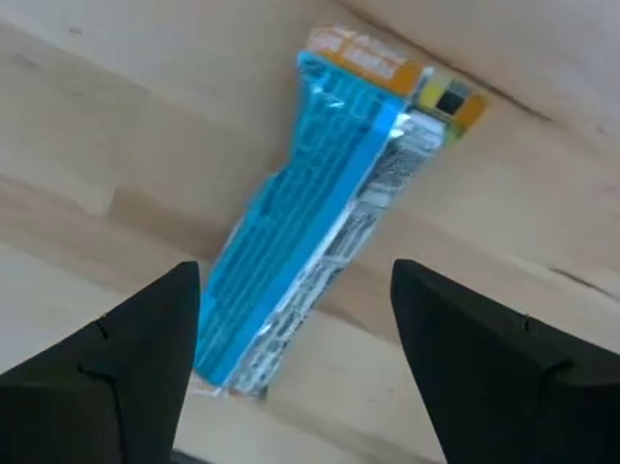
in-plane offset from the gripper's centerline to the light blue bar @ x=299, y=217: 0.1 cm to the left; 0.7 cm up
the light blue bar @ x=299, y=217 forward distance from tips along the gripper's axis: 2.7 cm
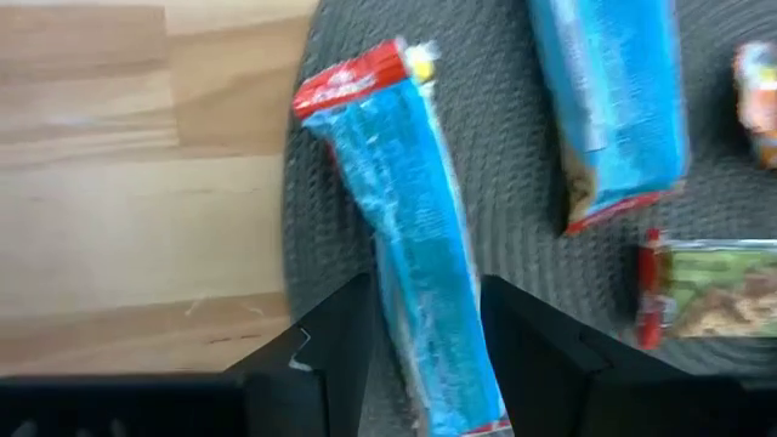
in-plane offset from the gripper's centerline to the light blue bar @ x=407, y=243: 0.6 cm to the left; 1.2 cm up
